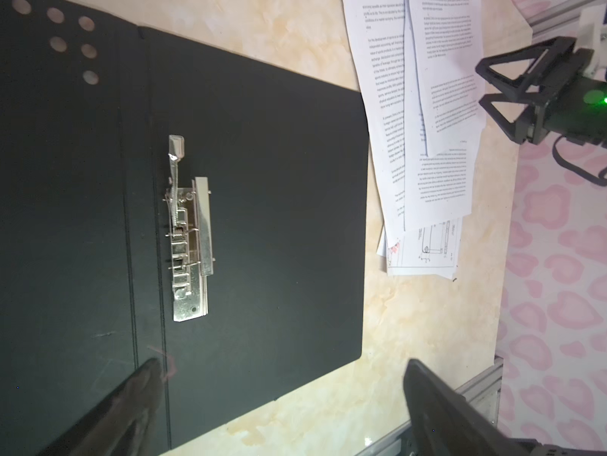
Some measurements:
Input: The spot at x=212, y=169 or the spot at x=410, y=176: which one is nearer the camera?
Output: The spot at x=212, y=169.
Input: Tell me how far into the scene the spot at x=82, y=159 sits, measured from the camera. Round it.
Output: 15 cm.
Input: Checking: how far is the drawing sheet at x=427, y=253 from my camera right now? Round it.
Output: 42 cm.
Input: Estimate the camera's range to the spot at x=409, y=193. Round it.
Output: 38 cm.
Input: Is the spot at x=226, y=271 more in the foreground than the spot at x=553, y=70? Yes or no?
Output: Yes.
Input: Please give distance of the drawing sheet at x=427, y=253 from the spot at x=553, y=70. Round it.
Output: 25 cm.
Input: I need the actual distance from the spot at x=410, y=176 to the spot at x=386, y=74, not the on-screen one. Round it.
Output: 13 cm.
